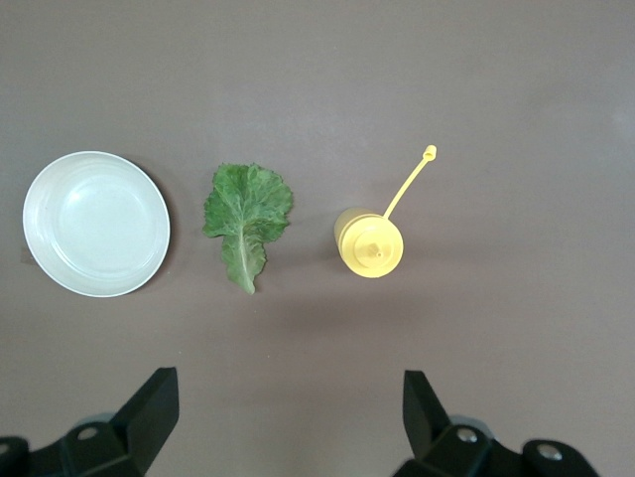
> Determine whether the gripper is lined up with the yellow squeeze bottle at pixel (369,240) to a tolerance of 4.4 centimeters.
No
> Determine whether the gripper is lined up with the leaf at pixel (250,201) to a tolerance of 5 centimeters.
No
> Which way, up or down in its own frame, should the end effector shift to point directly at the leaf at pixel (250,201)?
Up
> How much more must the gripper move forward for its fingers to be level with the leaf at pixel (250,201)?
37.0 centimeters
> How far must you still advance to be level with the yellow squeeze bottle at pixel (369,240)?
21.2 centimeters
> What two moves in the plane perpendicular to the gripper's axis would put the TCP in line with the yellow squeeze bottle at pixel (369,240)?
Right by 6.1 centimeters; up by 3.5 centimeters
